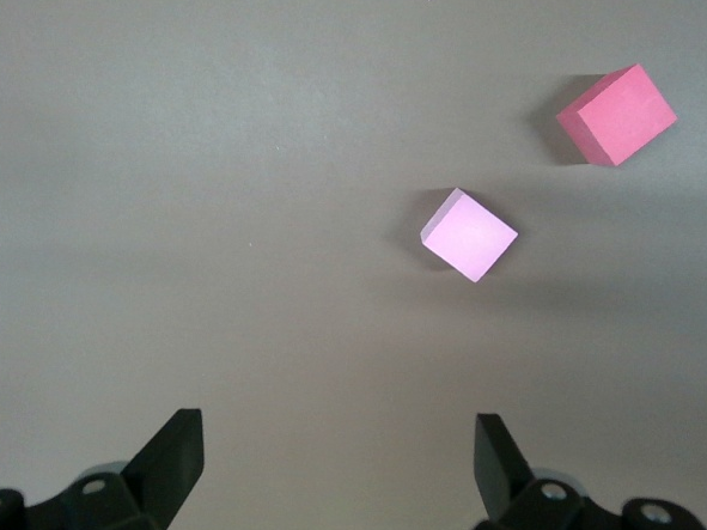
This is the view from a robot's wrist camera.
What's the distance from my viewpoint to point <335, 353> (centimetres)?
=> I'd estimate 53.2 cm.
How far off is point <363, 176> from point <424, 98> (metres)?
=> Approximately 0.098 m.
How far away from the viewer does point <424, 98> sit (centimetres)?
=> 45.5 cm.
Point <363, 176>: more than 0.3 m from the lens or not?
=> yes
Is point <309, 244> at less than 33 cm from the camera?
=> no
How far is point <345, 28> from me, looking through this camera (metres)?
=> Approximately 0.448 m.
